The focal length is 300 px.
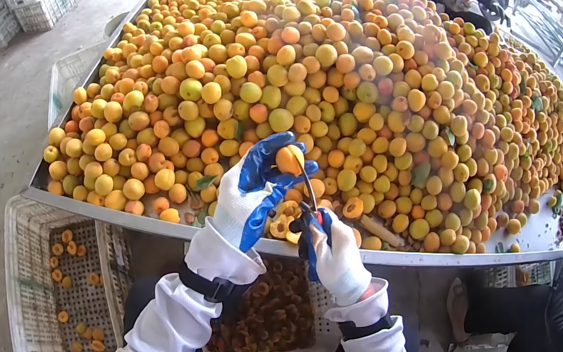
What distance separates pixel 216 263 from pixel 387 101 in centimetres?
49.3

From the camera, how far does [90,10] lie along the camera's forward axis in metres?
1.539

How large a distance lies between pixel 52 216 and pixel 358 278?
96.4 cm

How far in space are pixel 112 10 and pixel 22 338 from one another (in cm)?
188.2

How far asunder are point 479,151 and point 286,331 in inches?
26.78

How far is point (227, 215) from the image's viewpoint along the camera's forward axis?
33.3 cm

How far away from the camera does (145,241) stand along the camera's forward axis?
851 mm

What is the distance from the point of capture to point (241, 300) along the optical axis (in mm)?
780

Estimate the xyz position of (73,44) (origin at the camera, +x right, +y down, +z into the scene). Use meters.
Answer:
(-1.226, -0.799, 1.326)

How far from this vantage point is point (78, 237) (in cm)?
84.5

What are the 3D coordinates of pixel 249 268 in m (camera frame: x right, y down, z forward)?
(-0.036, 0.113, 0.350)

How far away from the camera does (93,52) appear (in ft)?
3.176

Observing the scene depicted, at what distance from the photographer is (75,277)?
2.560ft

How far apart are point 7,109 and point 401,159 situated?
180.7 centimetres

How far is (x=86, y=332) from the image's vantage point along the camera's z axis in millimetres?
698

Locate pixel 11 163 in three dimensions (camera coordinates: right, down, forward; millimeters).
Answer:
(-1230, -38, 938)

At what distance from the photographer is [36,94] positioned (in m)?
1.127

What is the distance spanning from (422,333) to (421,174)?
0.638 meters
